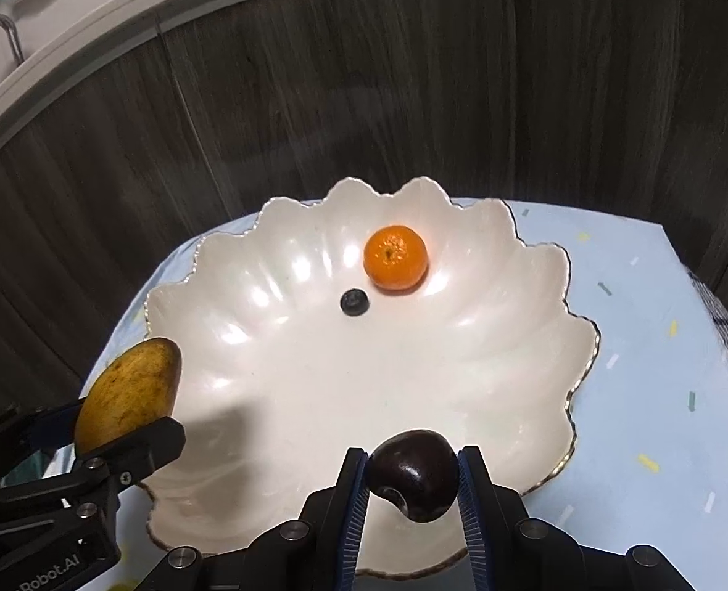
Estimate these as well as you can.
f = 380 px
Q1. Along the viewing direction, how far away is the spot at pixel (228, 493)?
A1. 7.4 in.

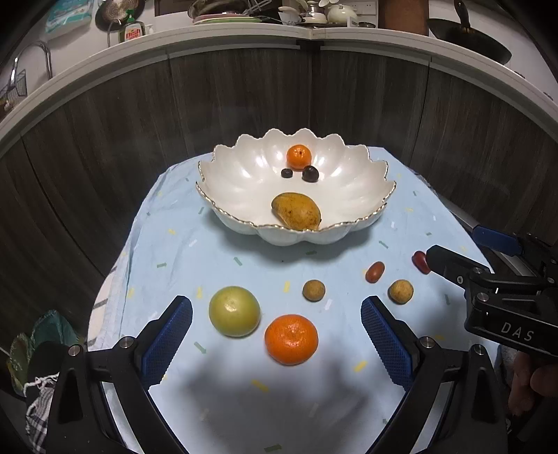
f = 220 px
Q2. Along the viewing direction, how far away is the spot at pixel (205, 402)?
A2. 5.5 in.

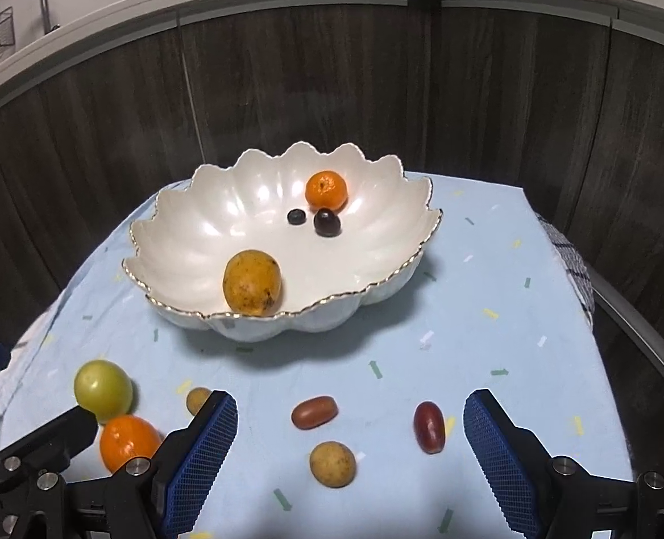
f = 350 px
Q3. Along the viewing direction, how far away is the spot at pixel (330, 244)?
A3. 13.9 in.

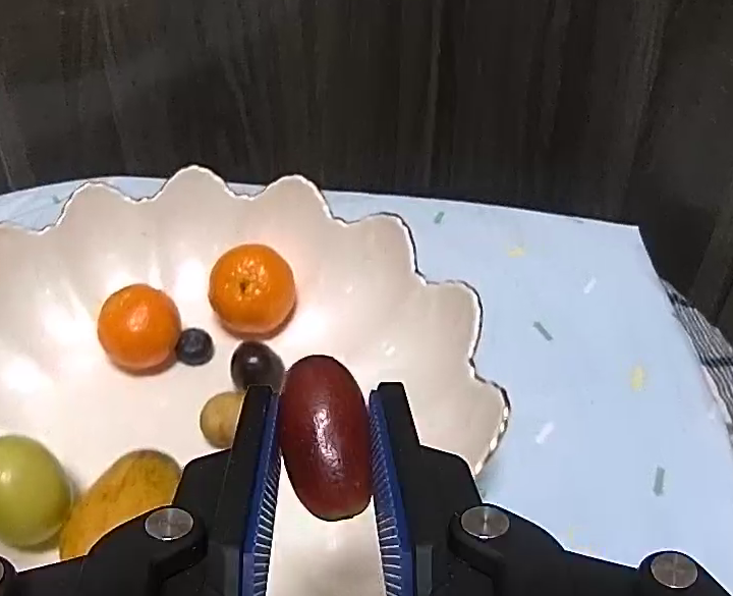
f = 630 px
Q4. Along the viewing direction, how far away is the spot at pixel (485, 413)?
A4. 9.5 in.

